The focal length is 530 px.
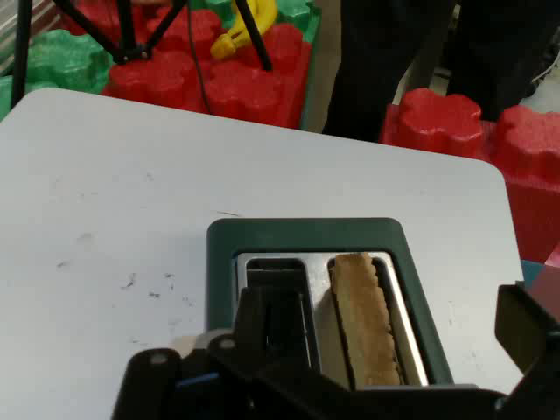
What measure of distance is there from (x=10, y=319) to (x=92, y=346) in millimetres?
78

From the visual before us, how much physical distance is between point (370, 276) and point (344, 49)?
2.559 feet

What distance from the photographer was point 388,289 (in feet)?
1.004

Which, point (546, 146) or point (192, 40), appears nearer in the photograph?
point (546, 146)

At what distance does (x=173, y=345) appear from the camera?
45.4 centimetres

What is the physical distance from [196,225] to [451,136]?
42.7 cm

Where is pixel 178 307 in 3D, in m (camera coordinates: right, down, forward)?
(-0.093, 0.089, 0.480)

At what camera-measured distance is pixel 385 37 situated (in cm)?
87.5

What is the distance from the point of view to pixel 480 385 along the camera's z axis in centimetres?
44.8

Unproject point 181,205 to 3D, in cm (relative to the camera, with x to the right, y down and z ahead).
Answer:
(-10.7, -0.5, 57.1)

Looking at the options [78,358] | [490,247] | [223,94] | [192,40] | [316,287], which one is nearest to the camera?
[316,287]

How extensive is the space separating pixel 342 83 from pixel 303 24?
0.737 feet

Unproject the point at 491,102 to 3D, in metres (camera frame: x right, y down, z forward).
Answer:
(0.367, -0.186, 0.929)

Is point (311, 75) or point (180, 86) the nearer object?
point (180, 86)

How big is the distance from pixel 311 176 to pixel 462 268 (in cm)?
19.4

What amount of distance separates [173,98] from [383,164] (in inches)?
15.41

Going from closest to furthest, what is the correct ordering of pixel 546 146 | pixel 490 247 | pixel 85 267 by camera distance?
pixel 85 267, pixel 490 247, pixel 546 146

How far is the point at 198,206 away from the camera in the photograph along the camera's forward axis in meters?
0.570

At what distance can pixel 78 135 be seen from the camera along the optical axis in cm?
64.1

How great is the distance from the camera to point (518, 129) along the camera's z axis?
31.39 inches

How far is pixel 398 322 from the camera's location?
0.955 ft

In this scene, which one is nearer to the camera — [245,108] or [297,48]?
[245,108]

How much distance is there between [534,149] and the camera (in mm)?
769
